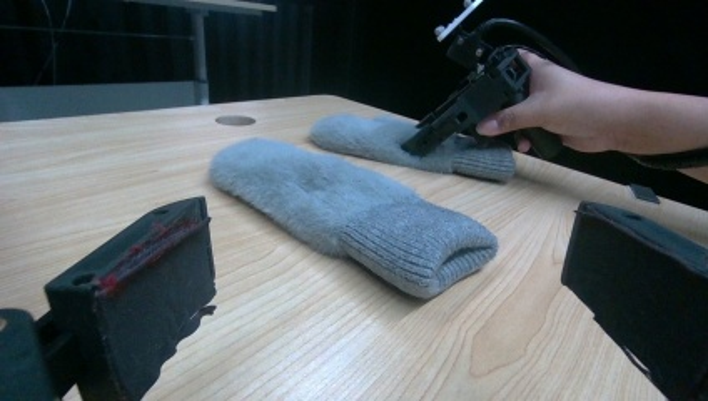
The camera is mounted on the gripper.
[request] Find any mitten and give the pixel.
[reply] [368, 132]
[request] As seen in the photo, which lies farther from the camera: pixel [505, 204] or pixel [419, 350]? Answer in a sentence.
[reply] The farther one is pixel [505, 204].
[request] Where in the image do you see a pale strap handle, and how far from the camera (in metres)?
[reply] I'd need a view that shows the pale strap handle, and this one doesn't.
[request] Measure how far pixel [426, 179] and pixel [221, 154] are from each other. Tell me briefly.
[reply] Approximately 0.190 m.
